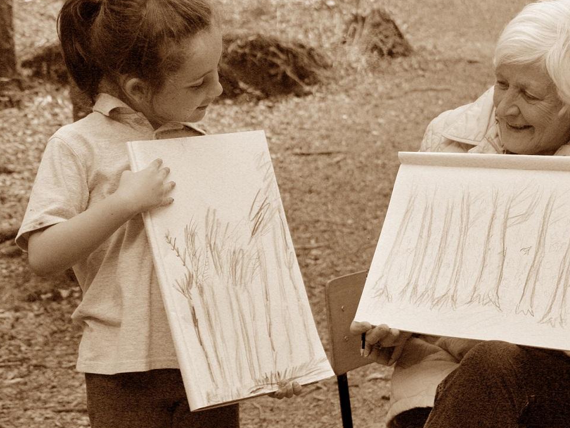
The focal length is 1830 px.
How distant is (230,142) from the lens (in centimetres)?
458

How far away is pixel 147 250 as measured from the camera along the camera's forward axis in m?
4.43

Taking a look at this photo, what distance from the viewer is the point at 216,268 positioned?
175 inches

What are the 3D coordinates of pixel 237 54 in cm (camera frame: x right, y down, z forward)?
(-42, -142, 1636)

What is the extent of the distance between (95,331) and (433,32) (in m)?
15.9

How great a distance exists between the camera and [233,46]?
53.6 feet

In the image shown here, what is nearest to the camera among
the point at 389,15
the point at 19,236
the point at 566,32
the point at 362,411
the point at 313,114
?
the point at 19,236

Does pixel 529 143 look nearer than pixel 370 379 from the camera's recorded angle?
Yes

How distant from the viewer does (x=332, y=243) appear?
1150 centimetres

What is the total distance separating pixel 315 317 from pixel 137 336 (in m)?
5.80

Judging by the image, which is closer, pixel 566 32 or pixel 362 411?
pixel 566 32

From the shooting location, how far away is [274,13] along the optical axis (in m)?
19.3

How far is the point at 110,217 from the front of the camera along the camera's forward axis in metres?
4.08

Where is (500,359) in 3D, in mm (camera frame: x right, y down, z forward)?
(542, 365, 4597)

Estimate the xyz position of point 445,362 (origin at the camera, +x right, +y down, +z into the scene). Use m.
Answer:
(0.46, 0.43, 5.25)

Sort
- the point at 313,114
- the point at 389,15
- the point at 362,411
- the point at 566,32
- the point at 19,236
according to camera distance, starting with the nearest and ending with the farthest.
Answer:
the point at 19,236
the point at 566,32
the point at 362,411
the point at 313,114
the point at 389,15

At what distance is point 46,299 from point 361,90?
660 centimetres

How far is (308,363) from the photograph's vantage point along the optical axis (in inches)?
180

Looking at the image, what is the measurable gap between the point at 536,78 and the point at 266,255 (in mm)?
1000

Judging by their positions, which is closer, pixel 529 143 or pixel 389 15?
pixel 529 143

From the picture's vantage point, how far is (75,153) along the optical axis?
429 centimetres

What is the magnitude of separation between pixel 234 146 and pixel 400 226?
23.1 inches

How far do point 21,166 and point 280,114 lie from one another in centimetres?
256
